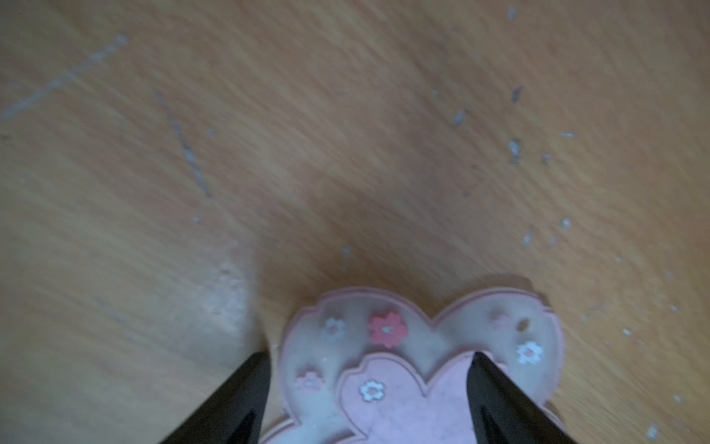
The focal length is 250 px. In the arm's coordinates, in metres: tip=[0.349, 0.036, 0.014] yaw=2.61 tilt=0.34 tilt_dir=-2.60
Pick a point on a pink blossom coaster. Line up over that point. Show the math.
Pink blossom coaster: pixel (373, 364)
Where the gripper would land: (354, 346)
Gap right in the image ≈ 0.007 m
Gap up in the image ≈ -0.008 m
Image right, in the arm's axes = (cos(yaw), sin(yaw)) = (cos(2.61), sin(2.61)) = (-0.862, 0.507)
Image up, in the arm's axes = (-sin(yaw), cos(yaw)) = (-0.507, -0.862)
Move = gap right × image right + gap up × image up = 0.007 × (-0.862, 0.507) + (-0.008) × (-0.507, -0.862) = (-0.002, 0.010) m
New position = tip + move = (0.349, 0.036) + (-0.002, 0.010) = (0.347, 0.046) m
Length of the move = √((-0.002)² + 0.010²) = 0.010 m
Already lined up (within 0.02 m)? 0.010 < 0.02, so yes
